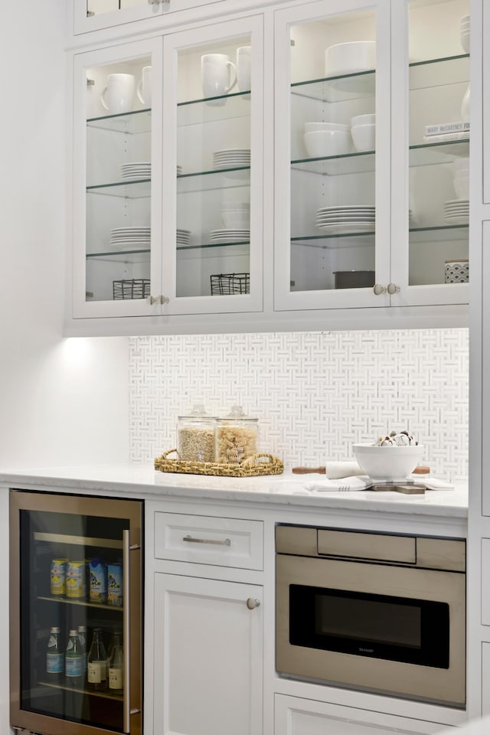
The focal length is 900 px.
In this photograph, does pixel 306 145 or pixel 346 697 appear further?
pixel 306 145

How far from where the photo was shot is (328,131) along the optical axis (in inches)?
107

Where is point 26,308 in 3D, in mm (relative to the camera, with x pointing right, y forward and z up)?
(-754, 3094, 202)

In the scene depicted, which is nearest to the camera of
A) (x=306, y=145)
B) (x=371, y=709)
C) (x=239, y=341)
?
(x=371, y=709)

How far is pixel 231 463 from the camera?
9.95 ft

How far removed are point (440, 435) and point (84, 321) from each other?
4.27 feet

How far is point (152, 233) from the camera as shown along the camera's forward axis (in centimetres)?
304

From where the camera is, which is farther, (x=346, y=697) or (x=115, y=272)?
(x=115, y=272)

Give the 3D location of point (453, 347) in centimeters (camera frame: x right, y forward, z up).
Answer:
(65, 281, 6)

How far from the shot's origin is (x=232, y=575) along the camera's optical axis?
254cm

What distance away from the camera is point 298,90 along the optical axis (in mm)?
2764

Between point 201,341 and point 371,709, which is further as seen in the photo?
point 201,341

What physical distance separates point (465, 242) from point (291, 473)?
3.35ft

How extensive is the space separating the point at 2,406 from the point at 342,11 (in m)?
1.65

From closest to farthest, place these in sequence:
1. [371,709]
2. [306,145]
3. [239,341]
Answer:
[371,709], [306,145], [239,341]

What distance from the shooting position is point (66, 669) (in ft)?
9.63

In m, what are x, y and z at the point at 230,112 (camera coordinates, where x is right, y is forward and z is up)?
(-0.05, 2.91, 0.83)

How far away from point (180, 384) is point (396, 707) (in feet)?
4.95

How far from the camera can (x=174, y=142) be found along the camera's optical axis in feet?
9.86

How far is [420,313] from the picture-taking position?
8.27 feet

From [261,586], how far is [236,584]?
83 mm

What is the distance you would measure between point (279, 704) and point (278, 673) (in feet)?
0.27

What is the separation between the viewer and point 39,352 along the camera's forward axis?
3.14 meters
